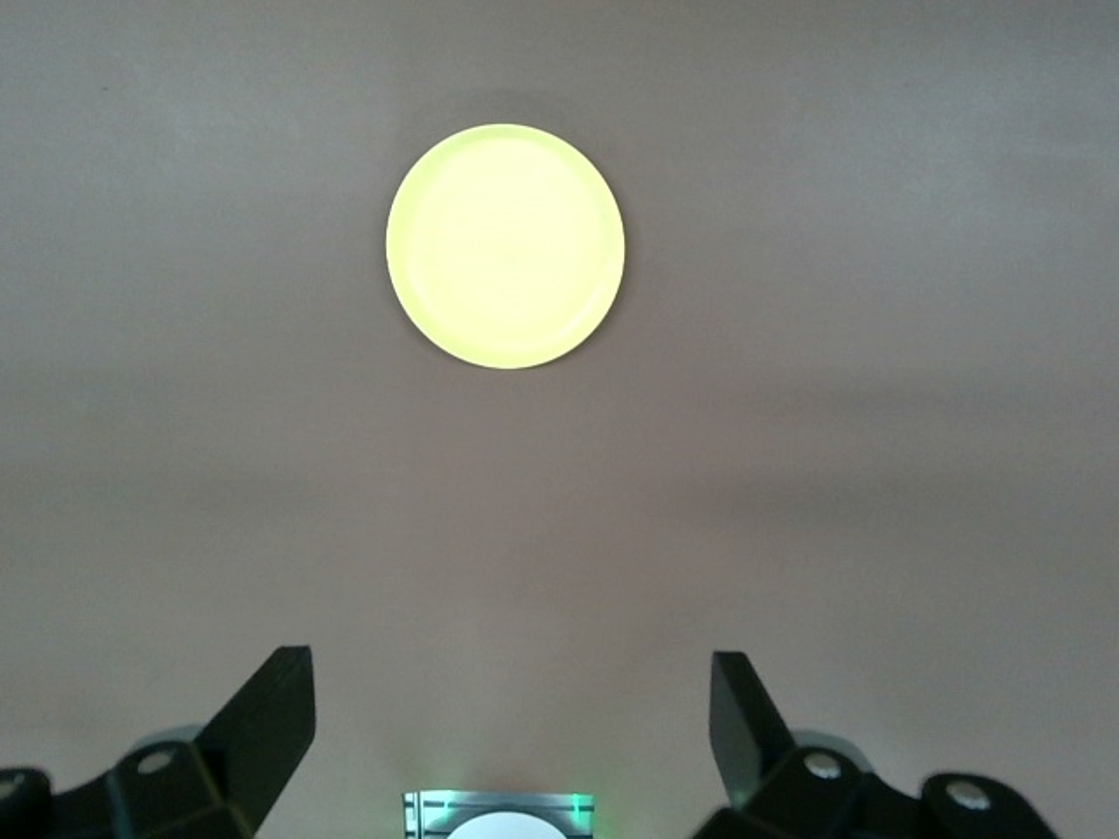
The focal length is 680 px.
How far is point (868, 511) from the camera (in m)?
0.61
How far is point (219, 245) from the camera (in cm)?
54.4
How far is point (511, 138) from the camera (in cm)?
51.5
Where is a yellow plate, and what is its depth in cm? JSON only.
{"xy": [504, 245], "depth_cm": 54.0}
